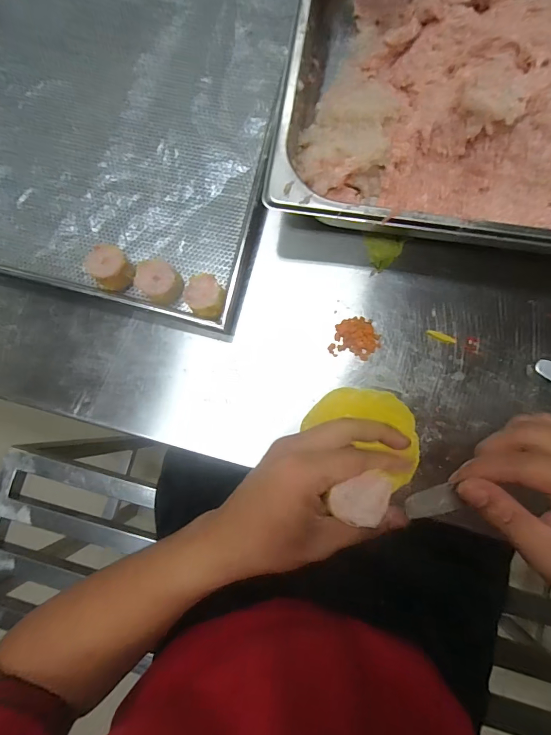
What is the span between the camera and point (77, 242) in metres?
0.413

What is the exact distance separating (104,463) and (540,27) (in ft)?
3.519

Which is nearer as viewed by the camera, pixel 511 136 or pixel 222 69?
pixel 511 136

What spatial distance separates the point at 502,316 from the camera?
380 millimetres

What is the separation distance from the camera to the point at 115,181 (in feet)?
1.383

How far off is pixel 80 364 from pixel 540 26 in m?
0.515

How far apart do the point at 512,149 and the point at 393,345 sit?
19.9 centimetres

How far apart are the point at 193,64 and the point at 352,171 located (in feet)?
0.747

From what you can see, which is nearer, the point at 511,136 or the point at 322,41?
the point at 511,136

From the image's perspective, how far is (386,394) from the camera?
14.67 inches

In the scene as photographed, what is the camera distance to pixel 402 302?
38.7 cm

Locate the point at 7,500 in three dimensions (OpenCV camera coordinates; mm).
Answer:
(-410, 203, 591)

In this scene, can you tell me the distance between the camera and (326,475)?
0.240 m

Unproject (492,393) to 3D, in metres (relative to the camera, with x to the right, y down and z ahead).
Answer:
(0.209, 0.025, 0.373)

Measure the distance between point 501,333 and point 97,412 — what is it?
0.408 m

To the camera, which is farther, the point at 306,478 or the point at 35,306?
the point at 35,306

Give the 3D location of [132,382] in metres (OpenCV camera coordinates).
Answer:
(-0.145, 0.016, 0.392)

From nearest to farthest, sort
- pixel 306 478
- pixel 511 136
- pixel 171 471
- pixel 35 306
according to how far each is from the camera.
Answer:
1. pixel 306 478
2. pixel 511 136
3. pixel 35 306
4. pixel 171 471

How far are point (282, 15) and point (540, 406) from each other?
0.485 m

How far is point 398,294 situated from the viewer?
38.8 cm

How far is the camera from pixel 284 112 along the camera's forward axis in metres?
0.348

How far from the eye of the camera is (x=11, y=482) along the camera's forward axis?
0.590 meters

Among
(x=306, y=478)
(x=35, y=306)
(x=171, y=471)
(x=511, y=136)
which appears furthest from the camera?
(x=171, y=471)
